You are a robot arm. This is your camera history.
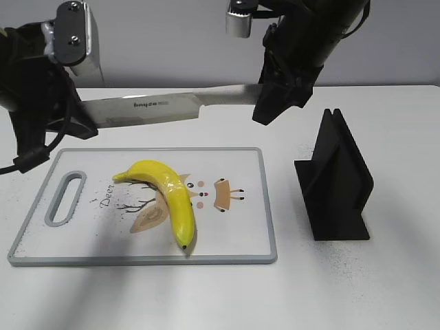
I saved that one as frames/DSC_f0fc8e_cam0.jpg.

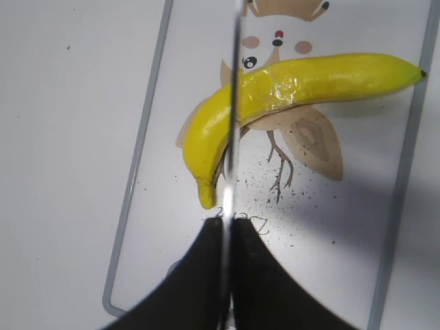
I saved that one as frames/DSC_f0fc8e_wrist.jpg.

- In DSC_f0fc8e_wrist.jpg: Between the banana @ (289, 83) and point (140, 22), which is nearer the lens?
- The banana @ (289, 83)
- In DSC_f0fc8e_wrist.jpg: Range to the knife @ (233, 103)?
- 253 millimetres
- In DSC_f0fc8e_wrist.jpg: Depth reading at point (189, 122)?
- 293 millimetres
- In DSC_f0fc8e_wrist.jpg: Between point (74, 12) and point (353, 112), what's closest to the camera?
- Point (353, 112)
